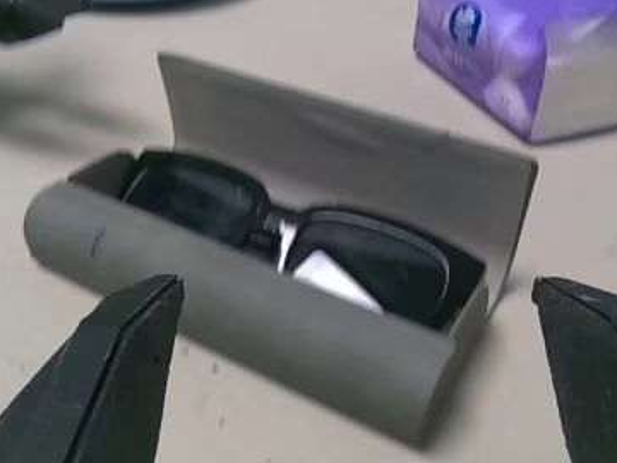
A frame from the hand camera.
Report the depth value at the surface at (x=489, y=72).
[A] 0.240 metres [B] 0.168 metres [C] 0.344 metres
[C] 0.344 metres

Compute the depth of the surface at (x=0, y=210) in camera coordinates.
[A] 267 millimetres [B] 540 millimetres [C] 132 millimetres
[A] 267 millimetres

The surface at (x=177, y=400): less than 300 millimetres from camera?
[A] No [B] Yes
[B] Yes

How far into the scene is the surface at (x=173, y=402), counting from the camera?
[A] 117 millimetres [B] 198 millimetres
[B] 198 millimetres

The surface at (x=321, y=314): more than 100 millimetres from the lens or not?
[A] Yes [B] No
[A] Yes

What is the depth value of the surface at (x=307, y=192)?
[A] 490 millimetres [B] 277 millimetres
[B] 277 millimetres

